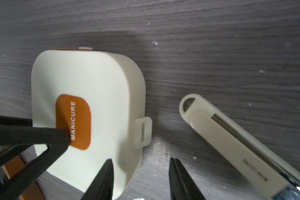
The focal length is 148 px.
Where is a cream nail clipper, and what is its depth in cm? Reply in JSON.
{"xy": [238, 149], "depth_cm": 8.8}
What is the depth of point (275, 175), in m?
0.080
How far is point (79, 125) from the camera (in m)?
0.113
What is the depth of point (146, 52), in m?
0.116
